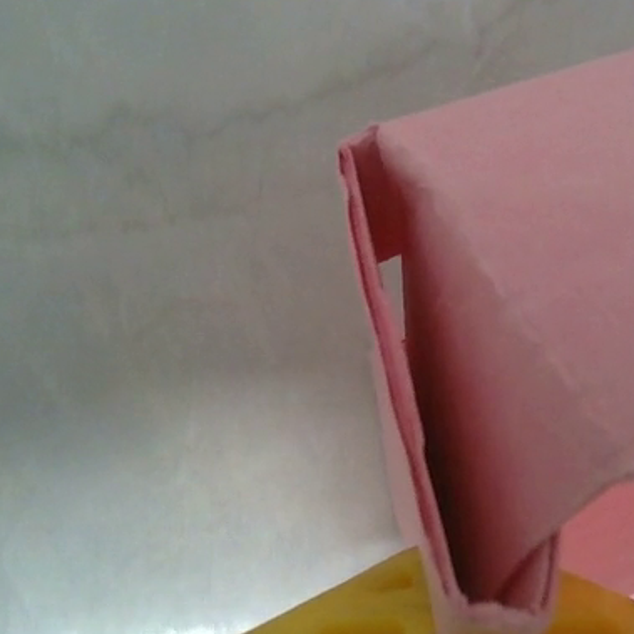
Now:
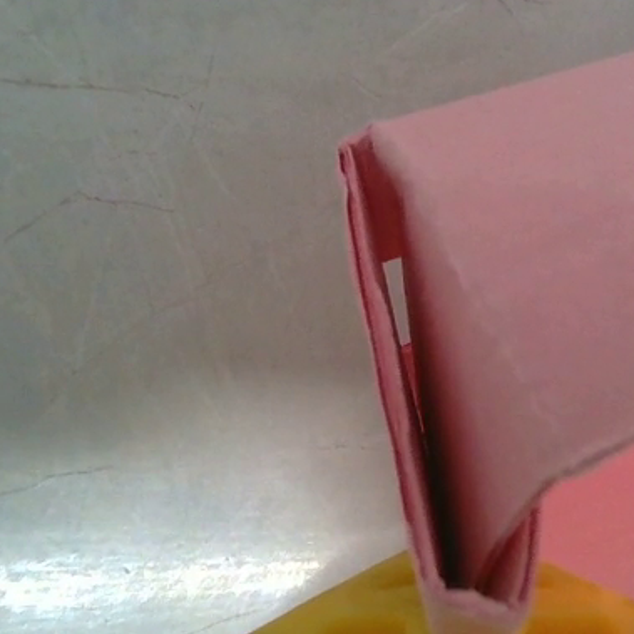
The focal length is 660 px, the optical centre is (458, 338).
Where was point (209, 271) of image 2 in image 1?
[284, 348]
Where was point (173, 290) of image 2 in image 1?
[257, 367]
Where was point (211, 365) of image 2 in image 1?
[296, 425]
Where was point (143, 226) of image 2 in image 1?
[226, 320]
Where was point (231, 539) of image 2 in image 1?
[334, 572]
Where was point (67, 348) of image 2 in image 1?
[182, 427]
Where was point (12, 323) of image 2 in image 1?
[138, 413]
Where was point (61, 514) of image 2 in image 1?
[193, 562]
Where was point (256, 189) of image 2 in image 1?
[312, 274]
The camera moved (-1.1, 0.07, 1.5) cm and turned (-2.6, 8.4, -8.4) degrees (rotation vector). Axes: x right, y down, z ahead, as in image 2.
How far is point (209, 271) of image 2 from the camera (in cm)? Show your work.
Match in image 1: (284, 348)
Lens distortion: small
Without the rotation = (284, 348) rotated by (2.6, -8.4, 8.4) degrees = (178, 284)
Shift in x = 178 - 209 = -31 px
Pixels from centre = 178 - 458 = -280 px
Depth = (focal length * move right - pixels from centre * move ahead) / shift = (660 * (-1.1) - (-280) * 1.5) / (-31) = (-726 - (-420)) / (-31) = -306 / (-31) = 9.9 cm
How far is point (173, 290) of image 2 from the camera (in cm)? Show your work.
Match in image 1: (257, 367)
Lens distortion: small
Without the rotation = (257, 367) rotated by (2.6, -8.4, 8.4) degrees = (146, 299)
Shift in x = 146 - 173 = -27 px
Pixels from centre = 146 - 458 = -312 px
Depth = (focal length * move right - pixels from centre * move ahead) / shift = (660 * (-1.1) - (-312) * 1.5) / (-27) = (-726 - (-468)) / (-27) = -258 / (-27) = 9.6 cm
